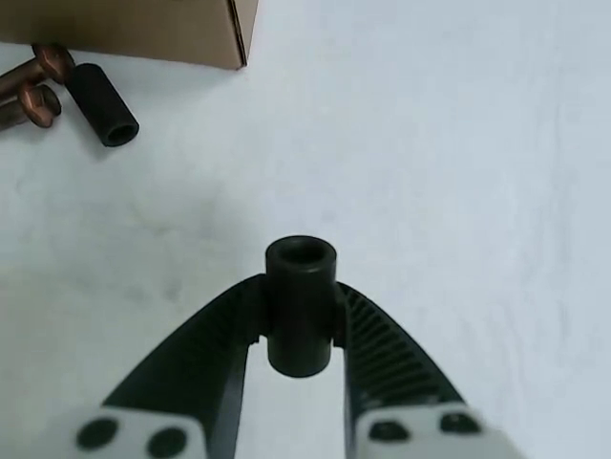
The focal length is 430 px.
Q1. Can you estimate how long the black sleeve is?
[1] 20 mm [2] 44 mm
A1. 2

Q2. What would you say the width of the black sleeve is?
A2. 21 mm

